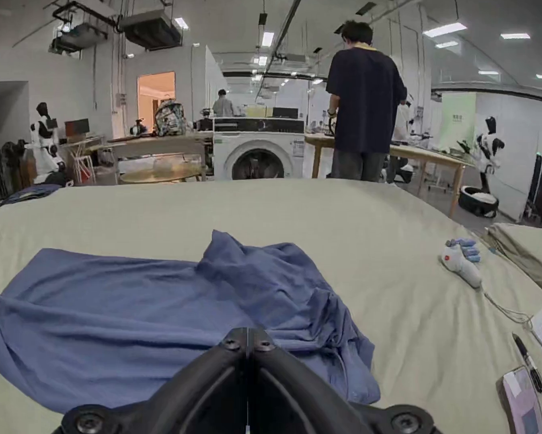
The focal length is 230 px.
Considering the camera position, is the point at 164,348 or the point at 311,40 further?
the point at 311,40

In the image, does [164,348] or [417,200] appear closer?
[164,348]

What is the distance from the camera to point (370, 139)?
121.2 cm

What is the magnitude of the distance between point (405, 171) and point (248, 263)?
4.404 meters

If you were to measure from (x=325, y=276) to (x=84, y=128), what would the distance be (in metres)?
6.120

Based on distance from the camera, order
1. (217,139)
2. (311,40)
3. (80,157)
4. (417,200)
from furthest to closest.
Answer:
(311,40), (80,157), (217,139), (417,200)

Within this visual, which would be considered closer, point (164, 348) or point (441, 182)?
point (164, 348)

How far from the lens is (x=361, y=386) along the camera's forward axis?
192 mm

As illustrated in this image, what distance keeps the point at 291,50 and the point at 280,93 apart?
2.024 m

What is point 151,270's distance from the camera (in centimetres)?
35.7

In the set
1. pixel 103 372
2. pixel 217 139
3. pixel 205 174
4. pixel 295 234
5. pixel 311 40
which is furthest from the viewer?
pixel 311 40

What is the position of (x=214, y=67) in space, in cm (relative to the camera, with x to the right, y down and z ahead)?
(-165.9, -480.5, 618.3)

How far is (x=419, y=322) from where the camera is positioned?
28.6 centimetres

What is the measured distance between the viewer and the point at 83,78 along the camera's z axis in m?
3.767

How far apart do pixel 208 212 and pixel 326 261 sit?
362mm

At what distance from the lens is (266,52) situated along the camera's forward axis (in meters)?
7.074

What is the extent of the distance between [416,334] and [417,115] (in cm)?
705.9

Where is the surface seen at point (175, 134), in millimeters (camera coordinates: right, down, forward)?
(-682, -612, 1502)

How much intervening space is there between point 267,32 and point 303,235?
23.043 feet

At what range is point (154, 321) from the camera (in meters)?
0.269

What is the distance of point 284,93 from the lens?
7.616 m

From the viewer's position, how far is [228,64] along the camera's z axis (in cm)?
729.6

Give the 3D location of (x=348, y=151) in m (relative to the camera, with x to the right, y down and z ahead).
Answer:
(0.469, -0.394, 1.293)
